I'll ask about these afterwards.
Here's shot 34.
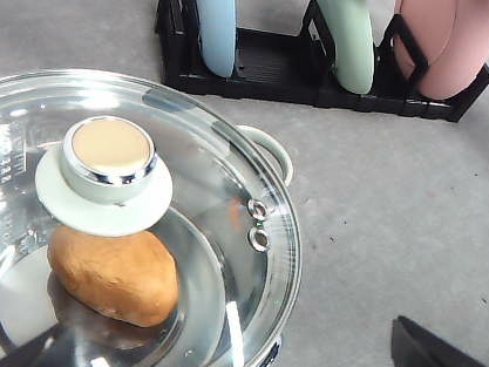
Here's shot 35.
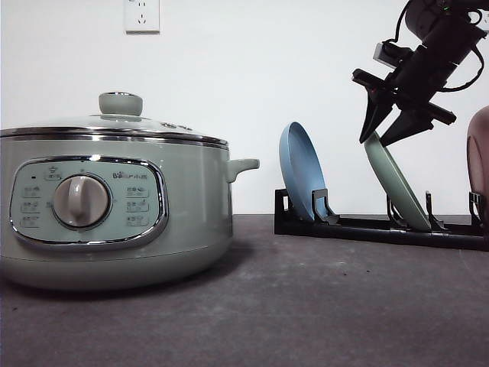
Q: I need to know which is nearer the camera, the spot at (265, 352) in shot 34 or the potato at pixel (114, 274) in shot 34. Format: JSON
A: {"answer": "spot at (265, 352) in shot 34"}
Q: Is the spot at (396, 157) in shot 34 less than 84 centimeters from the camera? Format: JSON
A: {"answer": true}
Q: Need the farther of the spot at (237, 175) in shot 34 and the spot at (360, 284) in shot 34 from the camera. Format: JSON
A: {"answer": "spot at (360, 284) in shot 34"}
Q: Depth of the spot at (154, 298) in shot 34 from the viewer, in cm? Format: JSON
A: {"answer_cm": 34.0}
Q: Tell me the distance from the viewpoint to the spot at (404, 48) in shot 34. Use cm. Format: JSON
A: {"answer_cm": 69.5}
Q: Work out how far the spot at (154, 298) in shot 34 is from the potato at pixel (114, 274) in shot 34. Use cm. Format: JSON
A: {"answer_cm": 3.1}
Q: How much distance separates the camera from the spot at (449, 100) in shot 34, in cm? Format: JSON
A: {"answer_cm": 70.7}
